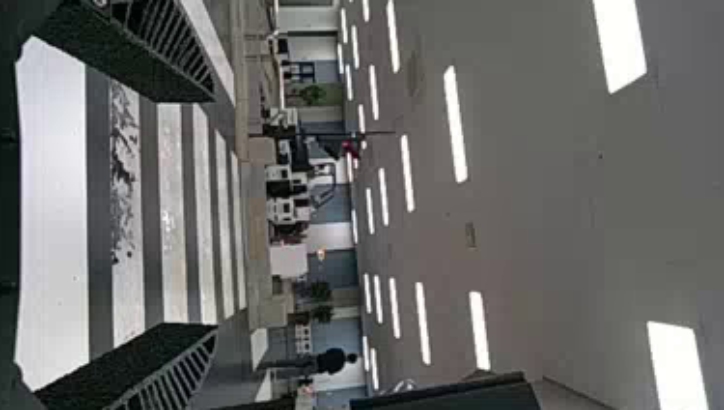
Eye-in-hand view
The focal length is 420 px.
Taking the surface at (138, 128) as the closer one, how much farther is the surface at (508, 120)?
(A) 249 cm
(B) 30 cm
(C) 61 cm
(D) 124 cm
(C) 61 cm
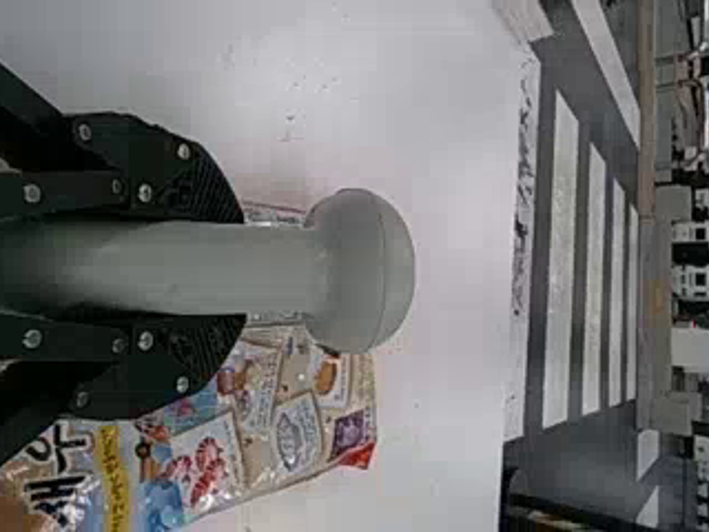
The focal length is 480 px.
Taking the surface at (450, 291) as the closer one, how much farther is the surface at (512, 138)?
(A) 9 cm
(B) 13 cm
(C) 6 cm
(B) 13 cm
